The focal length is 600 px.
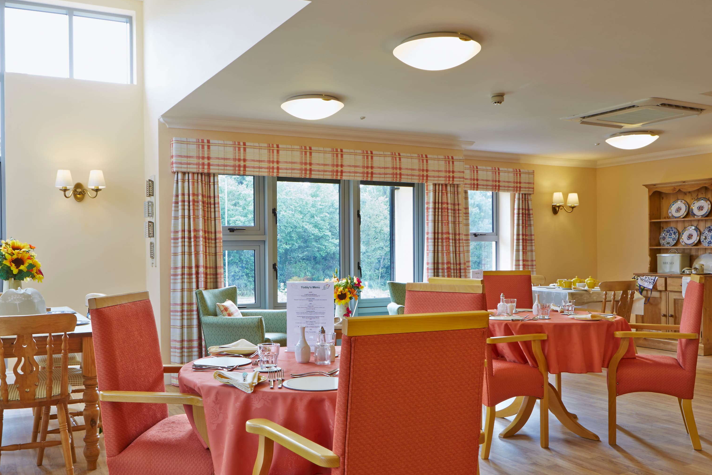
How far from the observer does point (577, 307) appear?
21.3 feet

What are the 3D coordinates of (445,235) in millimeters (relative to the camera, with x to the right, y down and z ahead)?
(1048, -19, 7159)

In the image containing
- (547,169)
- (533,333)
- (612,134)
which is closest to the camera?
(533,333)

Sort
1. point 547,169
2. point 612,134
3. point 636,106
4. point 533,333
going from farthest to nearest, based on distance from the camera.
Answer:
point 547,169 → point 612,134 → point 636,106 → point 533,333

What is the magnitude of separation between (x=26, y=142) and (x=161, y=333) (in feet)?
7.61

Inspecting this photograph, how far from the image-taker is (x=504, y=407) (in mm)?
4978

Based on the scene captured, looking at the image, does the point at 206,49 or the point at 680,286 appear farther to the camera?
the point at 680,286

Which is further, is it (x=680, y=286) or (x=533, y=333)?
(x=680, y=286)

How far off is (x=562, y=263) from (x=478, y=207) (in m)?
1.55

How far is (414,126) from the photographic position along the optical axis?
6.38 metres

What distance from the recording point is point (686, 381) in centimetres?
397

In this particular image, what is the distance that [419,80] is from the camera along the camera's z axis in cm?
457

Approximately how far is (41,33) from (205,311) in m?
3.48

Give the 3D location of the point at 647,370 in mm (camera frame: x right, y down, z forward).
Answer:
(1883, 864, 4001)

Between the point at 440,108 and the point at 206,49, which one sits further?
the point at 440,108

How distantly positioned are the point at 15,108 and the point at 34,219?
1.10m

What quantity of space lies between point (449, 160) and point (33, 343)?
5.15 metres

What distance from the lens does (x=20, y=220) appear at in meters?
5.70

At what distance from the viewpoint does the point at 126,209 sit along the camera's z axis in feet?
20.3

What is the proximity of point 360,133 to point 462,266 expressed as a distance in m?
2.04

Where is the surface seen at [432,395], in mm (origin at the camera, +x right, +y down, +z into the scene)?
(213, 442, 1684)

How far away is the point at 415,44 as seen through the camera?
139 inches

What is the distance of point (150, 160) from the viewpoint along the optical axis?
5.96m
